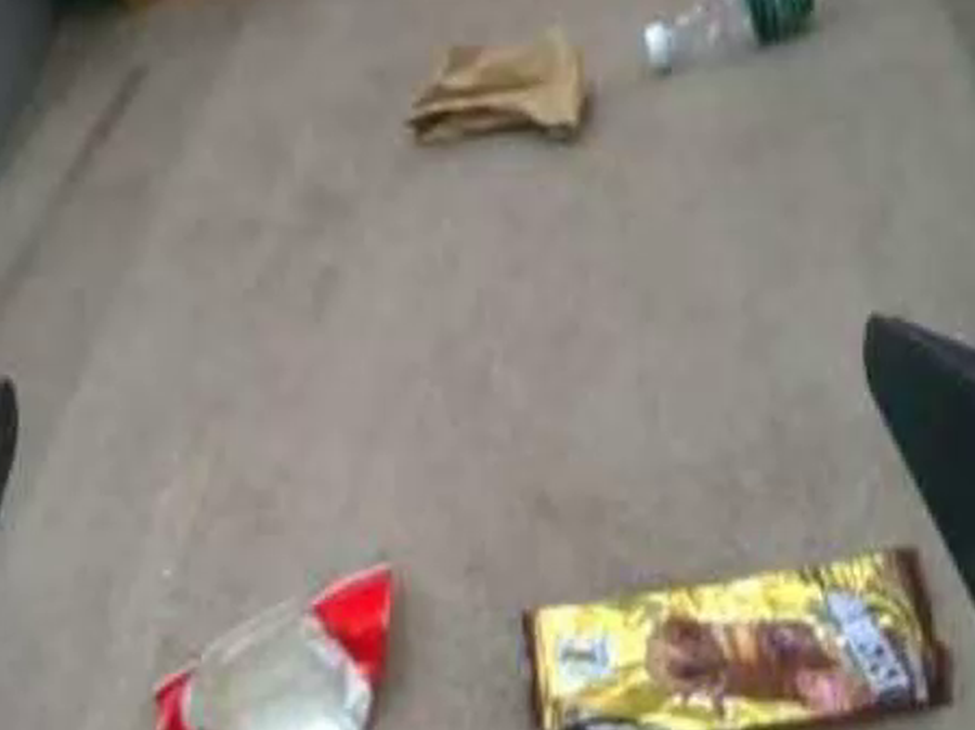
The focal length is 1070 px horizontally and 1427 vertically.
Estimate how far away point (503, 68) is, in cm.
101.9
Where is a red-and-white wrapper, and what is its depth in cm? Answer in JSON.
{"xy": [276, 700], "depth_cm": 61.1}
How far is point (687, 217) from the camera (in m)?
0.839
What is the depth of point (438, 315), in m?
0.873
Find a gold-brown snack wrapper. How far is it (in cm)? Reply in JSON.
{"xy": [804, 646], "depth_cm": 53.9}
